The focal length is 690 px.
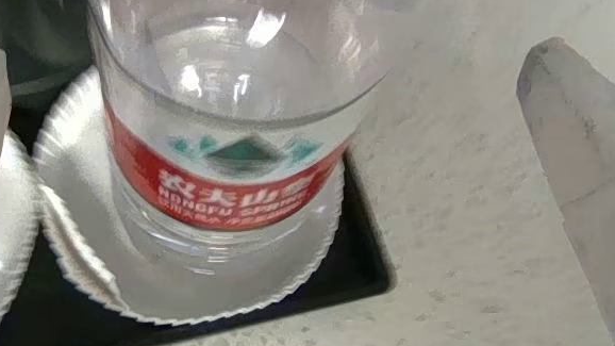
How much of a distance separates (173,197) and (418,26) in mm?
165

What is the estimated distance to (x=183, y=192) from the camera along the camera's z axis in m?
0.146

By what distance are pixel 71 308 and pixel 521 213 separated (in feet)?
0.519

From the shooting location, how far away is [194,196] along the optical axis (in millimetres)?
146

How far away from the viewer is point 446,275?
0.242 meters

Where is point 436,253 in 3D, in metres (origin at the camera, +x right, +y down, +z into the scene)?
(0.043, 0.027, 0.245)

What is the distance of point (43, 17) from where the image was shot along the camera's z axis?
0.195 meters

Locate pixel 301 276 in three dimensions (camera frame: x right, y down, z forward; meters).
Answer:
(-0.003, 0.031, 0.216)

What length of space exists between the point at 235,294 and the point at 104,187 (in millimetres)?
54

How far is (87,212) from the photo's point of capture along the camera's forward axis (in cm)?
21.3

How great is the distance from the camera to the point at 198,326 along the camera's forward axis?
0.218m

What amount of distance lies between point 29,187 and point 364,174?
116 mm

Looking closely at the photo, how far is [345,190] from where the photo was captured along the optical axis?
23.4 centimetres

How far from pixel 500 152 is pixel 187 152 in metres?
0.164

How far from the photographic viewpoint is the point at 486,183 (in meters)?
0.259

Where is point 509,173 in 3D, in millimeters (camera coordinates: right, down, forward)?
(72, -1, 263)

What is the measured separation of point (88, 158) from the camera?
8.65 inches
